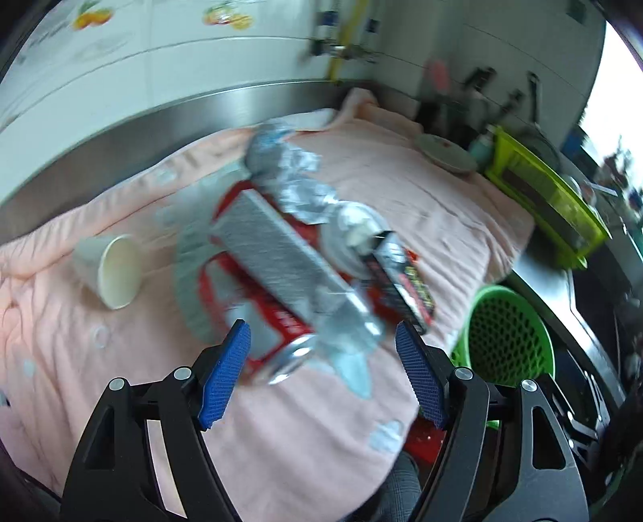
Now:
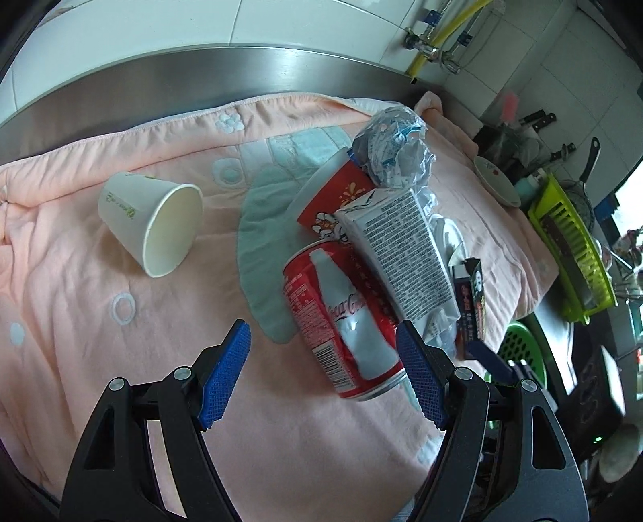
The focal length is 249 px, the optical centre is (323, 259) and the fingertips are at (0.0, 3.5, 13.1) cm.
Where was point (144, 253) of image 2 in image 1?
[103, 293]
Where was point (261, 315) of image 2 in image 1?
[194, 326]
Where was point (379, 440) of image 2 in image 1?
[316, 426]
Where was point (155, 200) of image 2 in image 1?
[102, 252]
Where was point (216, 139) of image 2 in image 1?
[155, 193]
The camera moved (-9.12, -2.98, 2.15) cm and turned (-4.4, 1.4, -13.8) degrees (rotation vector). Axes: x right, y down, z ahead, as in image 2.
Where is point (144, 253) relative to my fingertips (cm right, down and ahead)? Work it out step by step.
Match in image 1: (103, 293)
Lens distortion: too large to triangulate
Estimated depth ≈ 13.4 cm
Right of the camera ≈ -11.9 cm
Down from the camera ≈ -0.4 cm
From the fingertips = (right, down, depth) − fingertips = (-11.9, -0.4, 13.4) − (0.0, 3.5, 13.1) = (-11.9, -3.9, 0.3) cm
Between the fingers? no
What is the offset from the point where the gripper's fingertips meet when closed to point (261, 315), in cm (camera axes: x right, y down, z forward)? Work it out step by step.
Match in image 1: (194, 326)
Lens distortion: too large to triangulate
Estimated depth ≈ 19.2 cm
Right of the camera ≈ -5.0 cm
Down from the camera ≈ 4.5 cm
From the fingertips = (right, down, depth) − fingertips = (-5.0, 4.5, 19.2) − (0.0, 3.5, 13.1) = (-5.0, 1.0, 6.1) cm
Between the fingers? no
